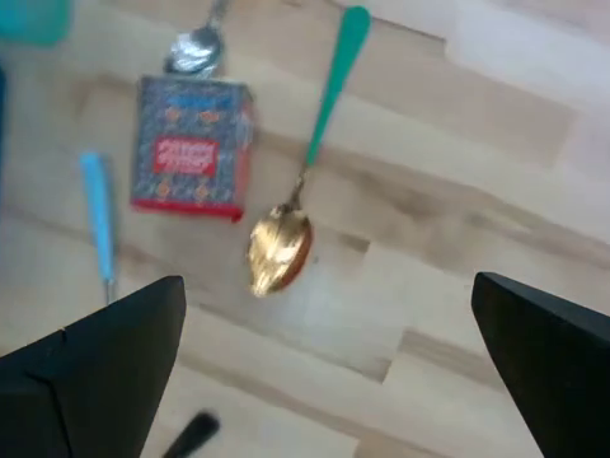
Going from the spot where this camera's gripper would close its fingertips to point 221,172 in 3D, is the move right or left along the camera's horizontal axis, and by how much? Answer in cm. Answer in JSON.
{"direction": "left", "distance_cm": 5.8}

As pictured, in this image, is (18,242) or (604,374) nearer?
(604,374)

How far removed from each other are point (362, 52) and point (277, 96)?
0.211 ft

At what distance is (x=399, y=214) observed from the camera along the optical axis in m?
0.281

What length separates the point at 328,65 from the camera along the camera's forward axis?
280mm

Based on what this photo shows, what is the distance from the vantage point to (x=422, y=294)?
28.2 cm

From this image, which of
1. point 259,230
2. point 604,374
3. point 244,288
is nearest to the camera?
point 604,374

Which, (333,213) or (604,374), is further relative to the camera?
(333,213)

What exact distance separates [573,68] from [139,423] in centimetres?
31.6

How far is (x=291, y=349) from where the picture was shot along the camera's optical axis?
28.9cm

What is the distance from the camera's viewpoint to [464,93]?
0.903 feet

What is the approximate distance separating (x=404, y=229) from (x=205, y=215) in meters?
0.138

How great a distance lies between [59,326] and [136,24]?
8.82 inches

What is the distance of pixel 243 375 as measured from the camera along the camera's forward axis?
0.291 metres

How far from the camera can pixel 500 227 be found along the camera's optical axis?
0.909 ft

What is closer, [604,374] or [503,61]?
[604,374]

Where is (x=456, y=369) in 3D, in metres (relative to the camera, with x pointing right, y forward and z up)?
(0.103, 0.282, -0.095)

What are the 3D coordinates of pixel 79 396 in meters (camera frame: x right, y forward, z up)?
(-0.035, 0.064, -0.026)

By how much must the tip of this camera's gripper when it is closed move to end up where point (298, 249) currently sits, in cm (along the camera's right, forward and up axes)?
(-1.4, 15.3, 0.4)

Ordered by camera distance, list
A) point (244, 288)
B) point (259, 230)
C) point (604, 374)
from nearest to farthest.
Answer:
point (604, 374), point (259, 230), point (244, 288)

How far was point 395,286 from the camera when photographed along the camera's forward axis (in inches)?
11.13

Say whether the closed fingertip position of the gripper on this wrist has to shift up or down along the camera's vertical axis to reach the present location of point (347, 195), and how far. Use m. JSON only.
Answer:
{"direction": "up", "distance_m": 0.041}

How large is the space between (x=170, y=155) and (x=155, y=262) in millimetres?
87

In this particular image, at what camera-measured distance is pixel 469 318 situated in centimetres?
28.0

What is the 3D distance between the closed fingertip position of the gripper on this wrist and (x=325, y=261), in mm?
176

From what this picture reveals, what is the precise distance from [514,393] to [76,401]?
9.3 cm

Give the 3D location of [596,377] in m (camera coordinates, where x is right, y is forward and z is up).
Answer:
(0.052, 0.074, -0.027)
